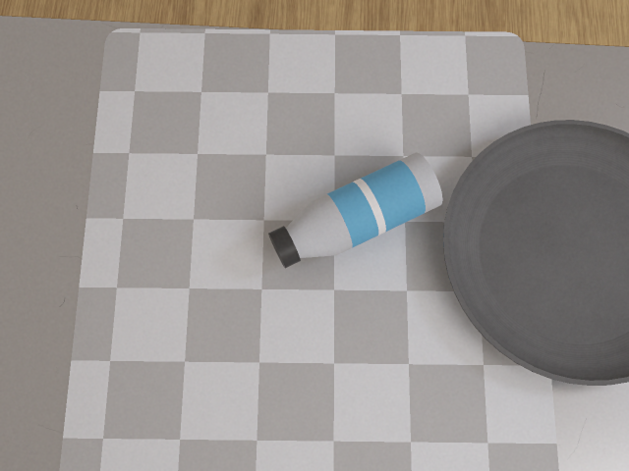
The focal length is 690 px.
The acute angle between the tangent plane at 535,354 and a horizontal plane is 26°.
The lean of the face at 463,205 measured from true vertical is 59°.
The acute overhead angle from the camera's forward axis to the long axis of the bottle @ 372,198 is 64°.
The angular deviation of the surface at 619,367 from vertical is 57°.
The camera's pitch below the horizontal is 74°.
